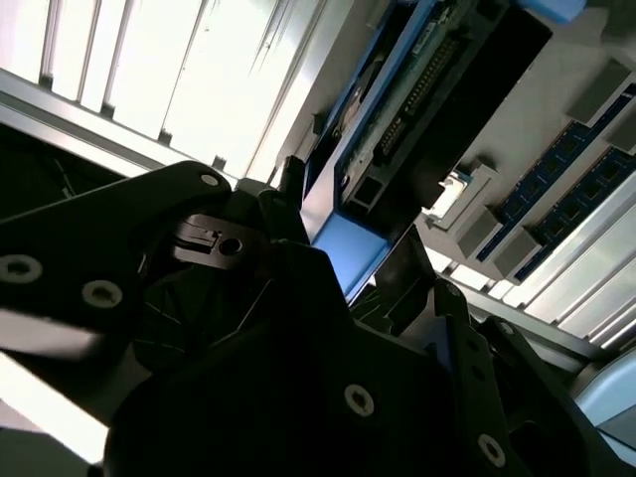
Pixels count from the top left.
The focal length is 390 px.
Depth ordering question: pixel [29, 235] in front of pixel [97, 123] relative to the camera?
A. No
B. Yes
B
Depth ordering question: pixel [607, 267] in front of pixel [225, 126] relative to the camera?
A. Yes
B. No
B
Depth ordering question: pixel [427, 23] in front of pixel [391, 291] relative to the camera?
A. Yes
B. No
A
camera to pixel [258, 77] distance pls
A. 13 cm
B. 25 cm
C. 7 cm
B
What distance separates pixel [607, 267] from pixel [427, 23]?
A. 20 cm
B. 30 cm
B
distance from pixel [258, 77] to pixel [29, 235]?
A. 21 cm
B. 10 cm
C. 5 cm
A
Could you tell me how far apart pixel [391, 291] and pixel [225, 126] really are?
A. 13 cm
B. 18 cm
B
